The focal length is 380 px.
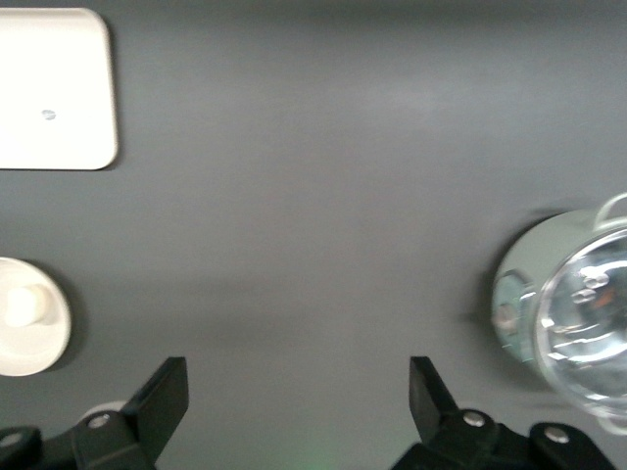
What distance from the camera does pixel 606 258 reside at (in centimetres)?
45.8

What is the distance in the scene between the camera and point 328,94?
0.54 metres

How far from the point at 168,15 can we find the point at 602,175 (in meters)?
0.66

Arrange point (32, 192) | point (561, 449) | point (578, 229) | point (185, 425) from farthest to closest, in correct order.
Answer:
1. point (185, 425)
2. point (32, 192)
3. point (578, 229)
4. point (561, 449)

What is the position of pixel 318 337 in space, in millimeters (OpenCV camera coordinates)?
(4, 160, 600)

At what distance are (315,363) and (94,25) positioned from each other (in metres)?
0.59

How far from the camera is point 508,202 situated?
55.0 cm

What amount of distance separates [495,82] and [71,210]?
654 millimetres

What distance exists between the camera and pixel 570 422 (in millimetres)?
606

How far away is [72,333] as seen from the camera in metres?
0.62

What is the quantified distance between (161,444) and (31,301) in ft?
1.92

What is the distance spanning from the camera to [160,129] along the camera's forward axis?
1.819 feet

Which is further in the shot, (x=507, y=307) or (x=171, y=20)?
(x=171, y=20)

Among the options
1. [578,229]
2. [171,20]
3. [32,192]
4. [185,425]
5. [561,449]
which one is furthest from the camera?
[185,425]

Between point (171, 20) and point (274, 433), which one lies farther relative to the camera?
point (274, 433)

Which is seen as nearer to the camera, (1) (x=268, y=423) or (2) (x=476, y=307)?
(2) (x=476, y=307)

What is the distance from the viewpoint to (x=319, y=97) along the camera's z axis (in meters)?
0.54

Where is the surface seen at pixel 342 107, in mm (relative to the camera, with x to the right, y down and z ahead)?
(37, -184, 537)

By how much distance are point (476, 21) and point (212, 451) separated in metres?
0.79

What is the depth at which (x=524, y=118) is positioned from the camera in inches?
20.83

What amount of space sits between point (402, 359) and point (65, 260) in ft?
1.83

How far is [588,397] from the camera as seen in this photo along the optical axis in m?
0.47

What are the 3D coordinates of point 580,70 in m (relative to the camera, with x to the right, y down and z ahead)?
(0.363, -0.229, 0.515)
